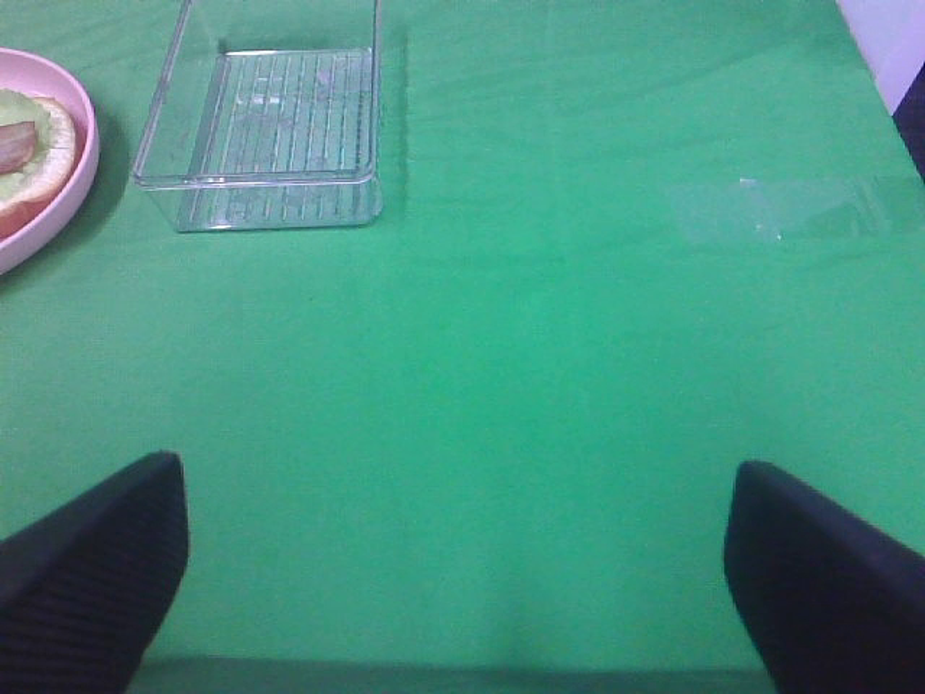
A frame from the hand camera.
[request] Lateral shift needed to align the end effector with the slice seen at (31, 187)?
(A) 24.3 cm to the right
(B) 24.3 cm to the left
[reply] (B)
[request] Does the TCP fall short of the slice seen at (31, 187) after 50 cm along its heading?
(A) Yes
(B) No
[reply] (B)
